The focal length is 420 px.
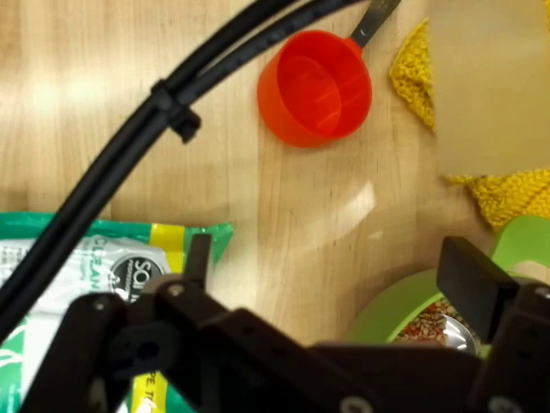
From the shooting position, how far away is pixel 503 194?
0.344 meters

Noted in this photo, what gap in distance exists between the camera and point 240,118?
30.4cm

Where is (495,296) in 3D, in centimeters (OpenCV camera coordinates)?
(6.6, 2.7, 13.0)

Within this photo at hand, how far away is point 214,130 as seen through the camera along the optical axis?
0.300 m

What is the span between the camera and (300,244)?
325mm

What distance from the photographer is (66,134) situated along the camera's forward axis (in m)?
0.275

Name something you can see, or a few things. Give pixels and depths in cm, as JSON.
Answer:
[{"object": "yellow knitted cloth", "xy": [521, 197], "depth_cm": 35.1}, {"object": "green-and-white packet", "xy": [80, 264], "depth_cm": 24.0}, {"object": "wooden table", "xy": [206, 172], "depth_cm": 30.2}]

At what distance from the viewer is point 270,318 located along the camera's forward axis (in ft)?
1.065

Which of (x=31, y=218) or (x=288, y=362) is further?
(x=31, y=218)

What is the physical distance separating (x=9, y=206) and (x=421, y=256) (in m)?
0.311

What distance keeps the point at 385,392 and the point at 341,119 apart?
247 mm

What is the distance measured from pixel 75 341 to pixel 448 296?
12.8 centimetres

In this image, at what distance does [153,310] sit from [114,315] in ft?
0.043

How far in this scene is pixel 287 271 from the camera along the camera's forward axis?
32.5 centimetres

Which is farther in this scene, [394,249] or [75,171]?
[394,249]

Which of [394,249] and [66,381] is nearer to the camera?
[66,381]

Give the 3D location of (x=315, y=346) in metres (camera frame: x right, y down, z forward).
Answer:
(0.009, 0.033, 0.099)

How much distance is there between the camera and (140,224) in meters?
0.266
